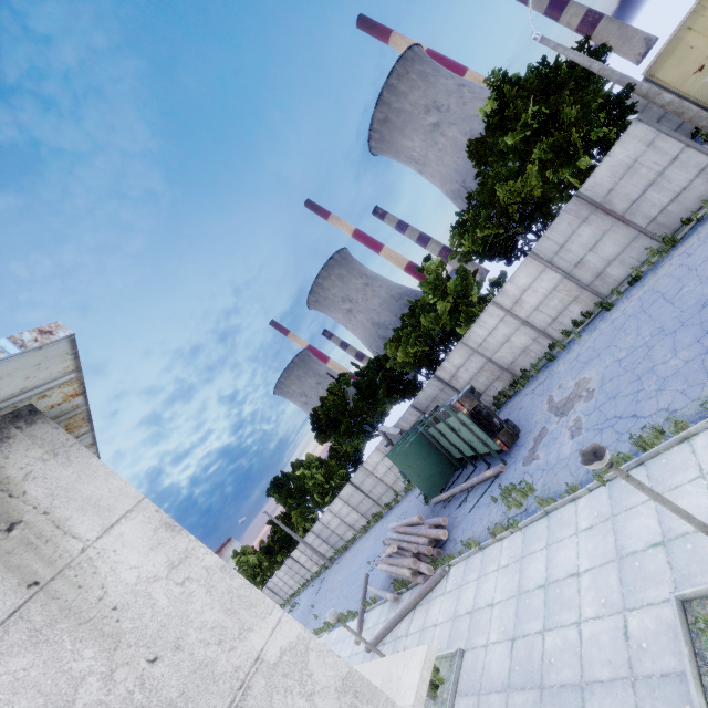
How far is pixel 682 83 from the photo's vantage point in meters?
17.0

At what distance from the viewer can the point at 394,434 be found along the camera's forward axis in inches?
931

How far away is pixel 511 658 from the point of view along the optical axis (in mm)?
7836

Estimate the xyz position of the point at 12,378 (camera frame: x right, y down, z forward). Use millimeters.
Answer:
(-2598, 190, 2695)

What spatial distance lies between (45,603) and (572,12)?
11094cm

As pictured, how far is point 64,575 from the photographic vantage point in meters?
2.31

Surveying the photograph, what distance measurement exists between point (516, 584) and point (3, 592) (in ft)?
34.5

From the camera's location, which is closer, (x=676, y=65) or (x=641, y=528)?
(x=641, y=528)

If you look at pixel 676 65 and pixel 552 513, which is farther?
pixel 676 65

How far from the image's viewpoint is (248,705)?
222 centimetres

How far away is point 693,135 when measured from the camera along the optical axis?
1742 centimetres

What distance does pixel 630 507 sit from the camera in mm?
7473

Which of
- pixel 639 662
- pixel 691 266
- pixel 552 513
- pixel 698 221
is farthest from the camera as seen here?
pixel 698 221

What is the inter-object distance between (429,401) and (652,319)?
1258cm

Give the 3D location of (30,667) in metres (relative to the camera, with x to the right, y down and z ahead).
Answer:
(-1.83, 1.78, 2.01)

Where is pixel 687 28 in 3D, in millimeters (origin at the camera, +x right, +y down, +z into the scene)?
(15207, -14854, 16141)

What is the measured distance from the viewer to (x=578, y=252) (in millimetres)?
15023

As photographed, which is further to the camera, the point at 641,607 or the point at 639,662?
the point at 641,607

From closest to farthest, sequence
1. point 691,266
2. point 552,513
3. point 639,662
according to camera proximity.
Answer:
point 639,662 < point 552,513 < point 691,266

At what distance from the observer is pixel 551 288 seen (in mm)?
16000

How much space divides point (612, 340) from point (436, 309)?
10.5m

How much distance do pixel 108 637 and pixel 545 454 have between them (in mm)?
12614

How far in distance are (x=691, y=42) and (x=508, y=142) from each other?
9.76m
